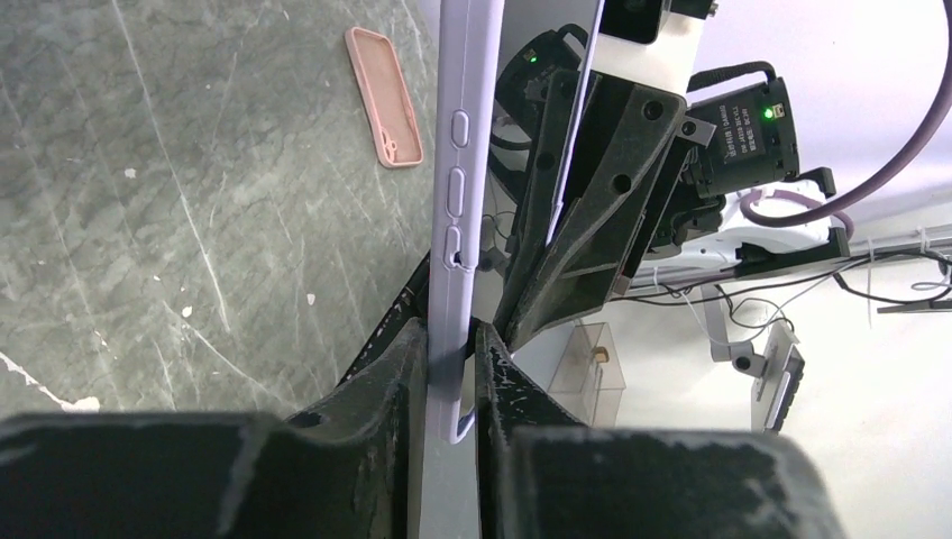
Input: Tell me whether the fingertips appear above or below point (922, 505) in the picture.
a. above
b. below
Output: a
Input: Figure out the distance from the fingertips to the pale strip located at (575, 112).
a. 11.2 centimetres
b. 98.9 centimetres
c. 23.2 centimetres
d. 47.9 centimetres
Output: a
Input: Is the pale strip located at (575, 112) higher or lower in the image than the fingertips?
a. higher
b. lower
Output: a
